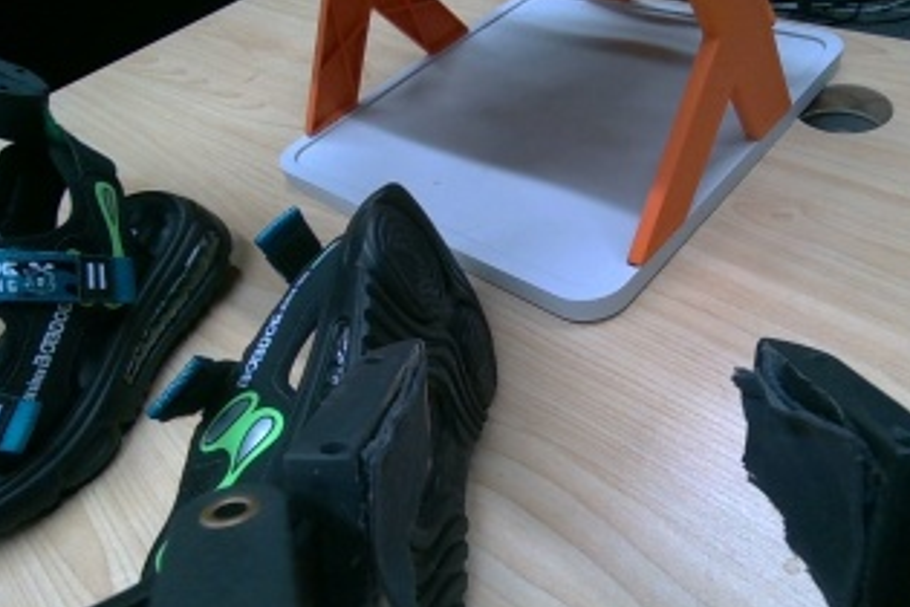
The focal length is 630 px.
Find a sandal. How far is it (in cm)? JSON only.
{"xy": [377, 302], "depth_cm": 17.9}
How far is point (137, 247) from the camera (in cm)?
28.0
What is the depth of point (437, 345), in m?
0.202
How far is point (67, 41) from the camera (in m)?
0.617
